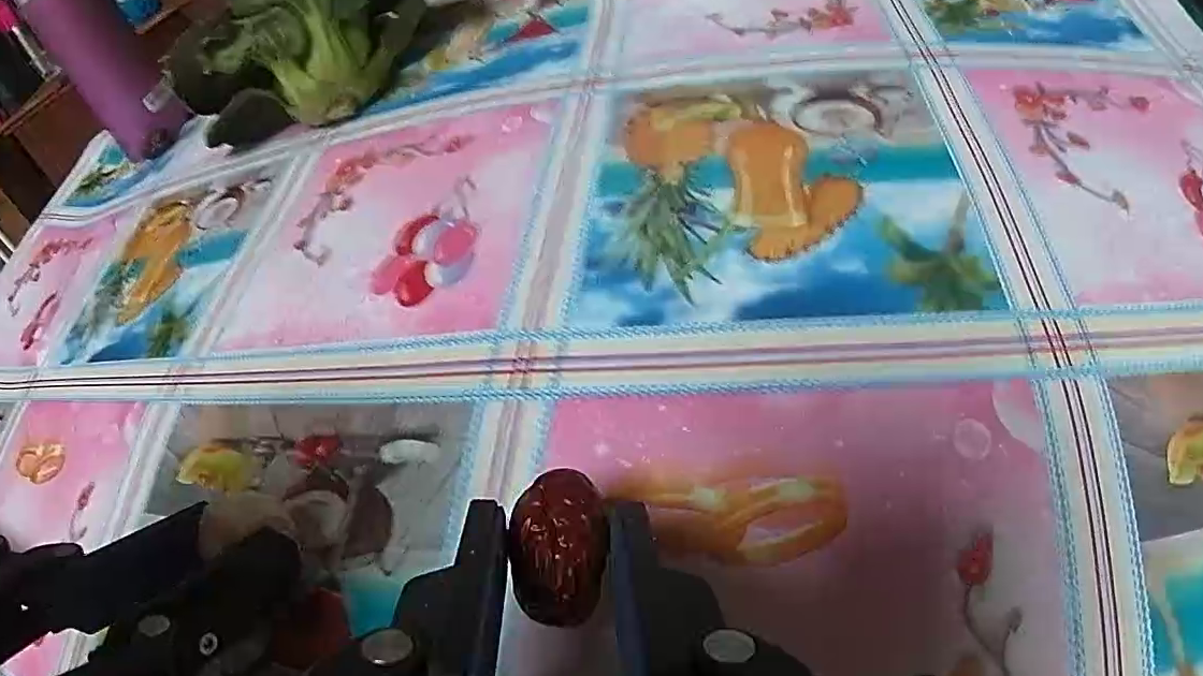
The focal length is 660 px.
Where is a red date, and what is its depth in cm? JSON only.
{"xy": [561, 541], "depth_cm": 11.8}
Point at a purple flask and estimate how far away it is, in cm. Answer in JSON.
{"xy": [131, 105], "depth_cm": 38.4}
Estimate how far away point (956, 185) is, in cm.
17.7
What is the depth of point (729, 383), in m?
0.160
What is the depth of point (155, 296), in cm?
27.5
